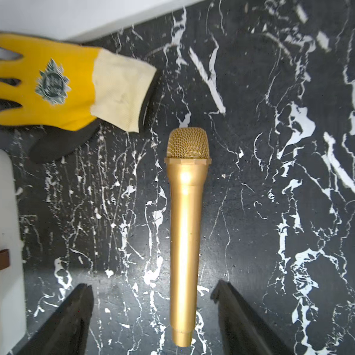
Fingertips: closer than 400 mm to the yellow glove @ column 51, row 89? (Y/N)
Y.
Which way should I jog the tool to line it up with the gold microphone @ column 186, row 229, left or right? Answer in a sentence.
With the gripper as reference, the gold microphone @ column 186, row 229 sits to the right.
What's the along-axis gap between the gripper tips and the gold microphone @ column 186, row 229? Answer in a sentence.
To be level with the gold microphone @ column 186, row 229, the gripper must still advance 105 mm.
